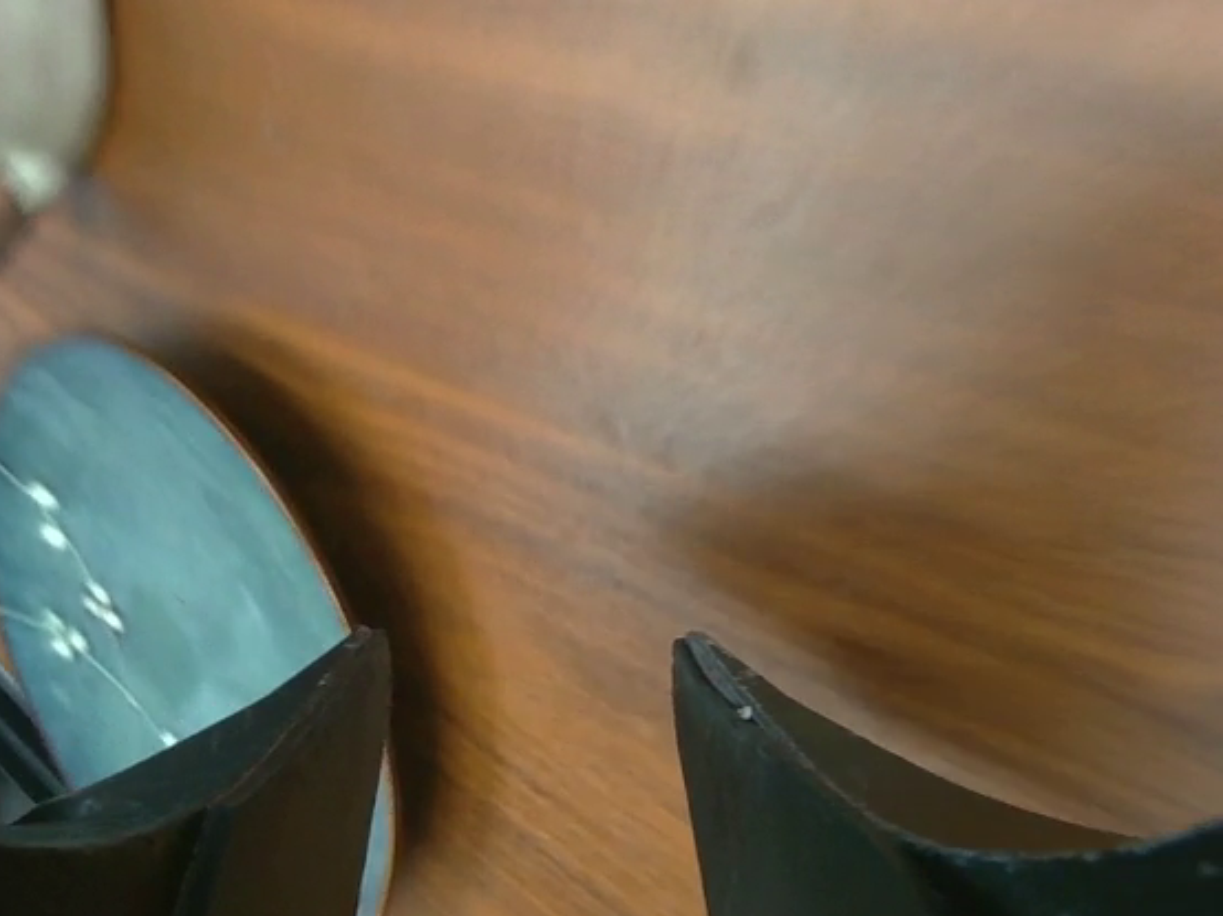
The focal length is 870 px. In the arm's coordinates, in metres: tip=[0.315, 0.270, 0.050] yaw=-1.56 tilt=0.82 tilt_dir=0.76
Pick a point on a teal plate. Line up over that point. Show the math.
Teal plate: at (120, 574)
Where the gripper would land: (652, 575)
Gap right in the picture ≈ -0.182 m
Gap up in the picture ≈ -0.033 m
Picture right, in the arm's axes = (cos(yaw), sin(yaw)) = (cos(-1.56), sin(-1.56)) = (0.011, -1.000)
Picture up, in the arm's axes = (-sin(yaw), cos(yaw)) = (1.000, 0.011)
Move = gap right × picture right + gap up × picture up = -0.182 × (0.011, -1.000) + (-0.033) × (1.000, 0.011) = (-0.035, 0.182) m
Target = tip + move = (0.315, 0.270) + (-0.035, 0.182) = (0.280, 0.452) m
Length of the move = √((-0.035)² + 0.182²) = 0.185 m
Lined up to begin with (within 0.02 m)? 0.185 ≥ 0.02, so no
